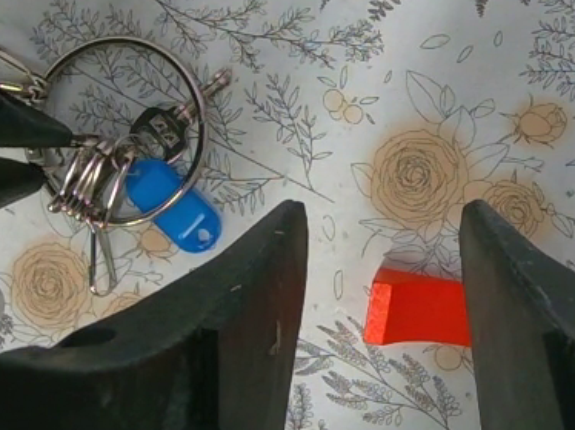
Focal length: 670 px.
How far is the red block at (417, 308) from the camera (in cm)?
27.2
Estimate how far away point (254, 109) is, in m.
0.289
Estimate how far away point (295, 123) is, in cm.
28.7
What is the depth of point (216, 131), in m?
0.290
